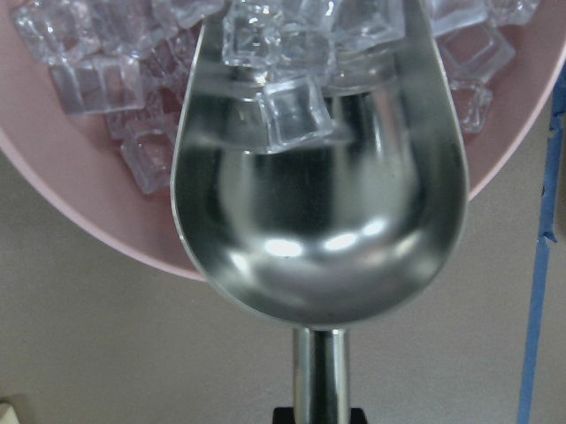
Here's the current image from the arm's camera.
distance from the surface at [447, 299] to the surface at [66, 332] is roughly 0.24 metres
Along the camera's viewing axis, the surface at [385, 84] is 0.15 metres out.
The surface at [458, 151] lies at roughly 0.13 metres from the camera.
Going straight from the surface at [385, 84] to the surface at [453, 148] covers 0.04 metres.
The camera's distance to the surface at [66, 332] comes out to 0.25 metres.
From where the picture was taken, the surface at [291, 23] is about 0.15 metres away.
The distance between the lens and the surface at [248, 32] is 0.15 metres.
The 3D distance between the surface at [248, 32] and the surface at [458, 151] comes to 0.09 metres.
